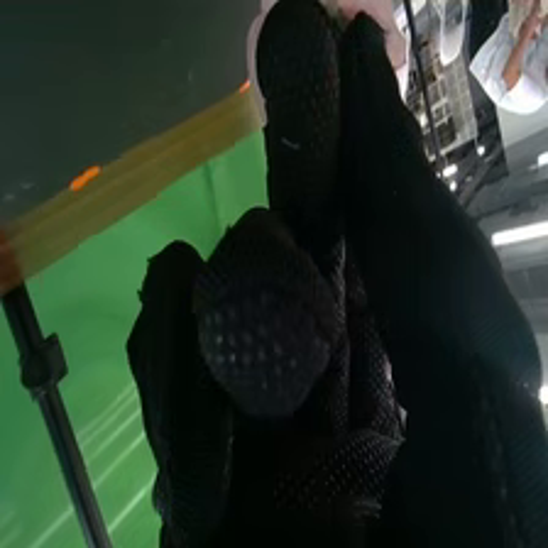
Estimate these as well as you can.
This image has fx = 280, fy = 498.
**Question:** the spot at pixel (116,236) vs the spot at pixel (47,223), which is further away
**Answer:** I'd go with the spot at pixel (116,236).

**Question:** Is the spot at pixel (86,333) or the spot at pixel (69,478) the nearer one?
**Answer:** The spot at pixel (69,478) is nearer.

**Question:** At what distance from the camera does the spot at pixel (96,395) appear?
**Answer:** Its depth is about 979 mm.

**Question:** Measure how far the spot at pixel (69,478) and the spot at pixel (96,395) are from each other.
**Answer:** About 792 mm apart.

**Question:** So how far away from us is the spot at pixel (20,519) in this picture?
**Answer:** Around 876 mm.

**Question:** the depth at the spot at pixel (123,167)?
**Answer:** Its depth is about 248 mm.

**Question:** What distance separates the spot at pixel (123,167) from the spot at pixel (20,519)?
**Answer:** It comes to 1048 mm.

**Question:** Judging from the image, how far is the spot at pixel (86,333) from the spot at pixel (47,223)?
**Answer:** Looks like 890 mm.

